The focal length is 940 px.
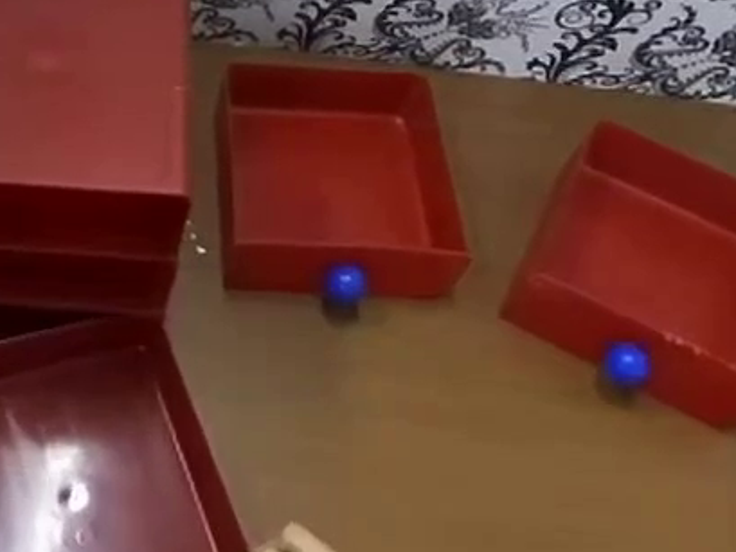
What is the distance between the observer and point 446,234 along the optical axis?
0.860m

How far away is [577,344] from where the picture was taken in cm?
81.0

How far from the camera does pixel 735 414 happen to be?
78.9cm

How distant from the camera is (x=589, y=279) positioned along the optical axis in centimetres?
82.1

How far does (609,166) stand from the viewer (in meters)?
0.880

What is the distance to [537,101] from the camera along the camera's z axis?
0.972 meters

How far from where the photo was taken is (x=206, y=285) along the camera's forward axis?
76.8cm
